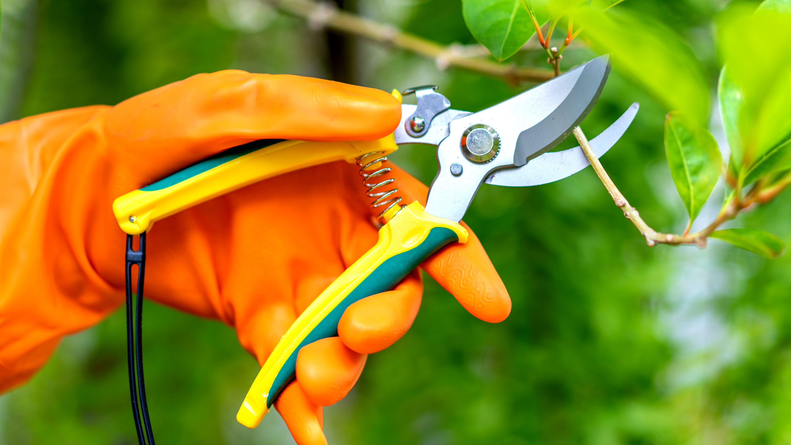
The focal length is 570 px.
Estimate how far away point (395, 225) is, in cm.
21.7
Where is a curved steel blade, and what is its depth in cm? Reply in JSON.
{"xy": [514, 133], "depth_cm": 21.4}
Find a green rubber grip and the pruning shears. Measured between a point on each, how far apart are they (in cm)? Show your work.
Green rubber grip: at (349, 291), depth ≈ 21.2 cm
Pruning shears: at (410, 226), depth ≈ 21.5 cm
Gap across the image ≈ 3.3 cm
Depth gap = 21.5 - 21.2 = 0.3 cm
Straight-line distance = sqrt(gap across the image^2 + depth gap^2) = sqrt(3.3^2 + 0.3^2) = 3.3 cm
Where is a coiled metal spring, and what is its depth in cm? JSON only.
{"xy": [372, 172], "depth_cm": 22.8}
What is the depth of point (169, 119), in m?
0.21
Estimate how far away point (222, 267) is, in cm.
26.9
